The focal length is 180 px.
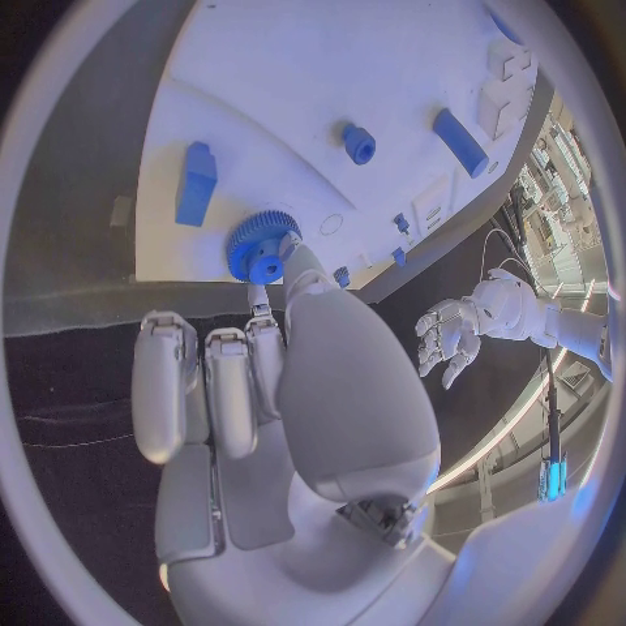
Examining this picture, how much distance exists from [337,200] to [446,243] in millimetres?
511

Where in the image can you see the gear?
(260, 247)

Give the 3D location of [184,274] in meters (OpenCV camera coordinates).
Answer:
(-0.099, -0.025, 0.121)

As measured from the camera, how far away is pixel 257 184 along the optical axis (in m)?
0.09

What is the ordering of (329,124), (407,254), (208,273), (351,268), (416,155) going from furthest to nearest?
(407,254)
(351,268)
(208,273)
(416,155)
(329,124)

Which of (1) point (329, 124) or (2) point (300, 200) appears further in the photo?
(2) point (300, 200)

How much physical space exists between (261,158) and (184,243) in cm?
6.7

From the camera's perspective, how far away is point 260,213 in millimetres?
111

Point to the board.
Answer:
[393,80]

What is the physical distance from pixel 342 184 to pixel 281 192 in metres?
0.04

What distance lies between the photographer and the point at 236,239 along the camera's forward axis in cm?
11.1

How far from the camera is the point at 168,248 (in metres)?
0.09

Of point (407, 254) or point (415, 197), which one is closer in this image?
point (415, 197)

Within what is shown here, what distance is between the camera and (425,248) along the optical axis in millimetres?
372

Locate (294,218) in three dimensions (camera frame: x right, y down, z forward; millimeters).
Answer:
(-10, -57, 126)

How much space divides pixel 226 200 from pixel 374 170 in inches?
3.85

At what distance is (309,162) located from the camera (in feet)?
0.26

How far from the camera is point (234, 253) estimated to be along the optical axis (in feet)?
0.38

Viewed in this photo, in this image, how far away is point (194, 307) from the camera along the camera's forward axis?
172 millimetres
